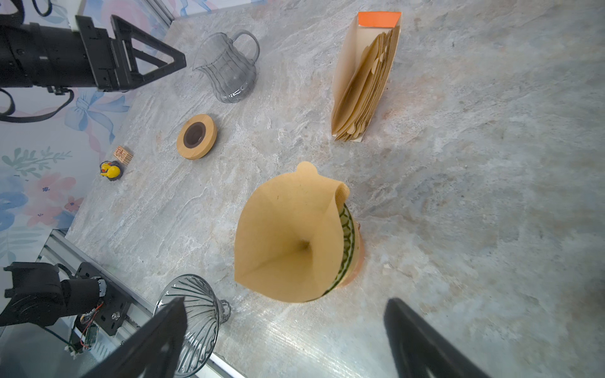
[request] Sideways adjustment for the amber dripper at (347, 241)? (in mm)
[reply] 45 to the right
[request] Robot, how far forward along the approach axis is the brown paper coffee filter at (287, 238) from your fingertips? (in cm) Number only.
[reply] 10.8
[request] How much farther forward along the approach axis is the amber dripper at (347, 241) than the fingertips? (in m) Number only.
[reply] 0.057
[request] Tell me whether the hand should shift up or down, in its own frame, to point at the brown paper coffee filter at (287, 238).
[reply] down
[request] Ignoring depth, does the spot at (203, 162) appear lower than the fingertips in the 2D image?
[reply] no
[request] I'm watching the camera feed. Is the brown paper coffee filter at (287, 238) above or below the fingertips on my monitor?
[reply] above
